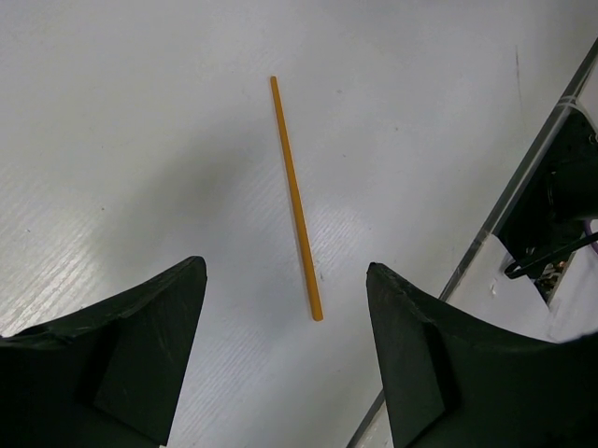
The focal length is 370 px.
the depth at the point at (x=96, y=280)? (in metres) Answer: That's 0.224 metres.
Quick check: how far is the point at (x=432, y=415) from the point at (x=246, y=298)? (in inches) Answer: It comes to 7.8 inches.
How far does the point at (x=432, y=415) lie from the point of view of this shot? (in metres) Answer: That's 0.076 metres.
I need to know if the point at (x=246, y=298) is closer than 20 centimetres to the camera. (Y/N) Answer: N
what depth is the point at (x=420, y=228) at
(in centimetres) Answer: It's roughly 33.0 centimetres from the lens.
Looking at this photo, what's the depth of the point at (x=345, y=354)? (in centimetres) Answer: Maybe 29.6 centimetres.
